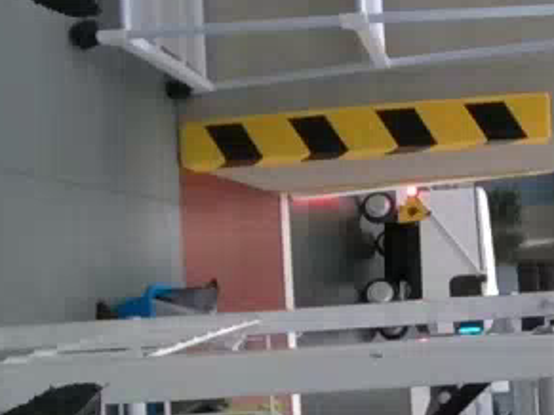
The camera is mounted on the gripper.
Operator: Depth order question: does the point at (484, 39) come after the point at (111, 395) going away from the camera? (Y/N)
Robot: Y
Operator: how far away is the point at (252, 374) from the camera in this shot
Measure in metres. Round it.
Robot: Somewhere near 0.3 meters.
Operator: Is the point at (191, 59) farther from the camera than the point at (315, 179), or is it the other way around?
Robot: The point at (315, 179) is deeper.
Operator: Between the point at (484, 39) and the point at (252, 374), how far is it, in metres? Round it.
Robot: Best guess: 1.4 meters.
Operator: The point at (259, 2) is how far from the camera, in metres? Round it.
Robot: I'd say 1.7 meters.
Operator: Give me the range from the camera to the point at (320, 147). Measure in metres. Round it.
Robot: That's 1.6 meters.
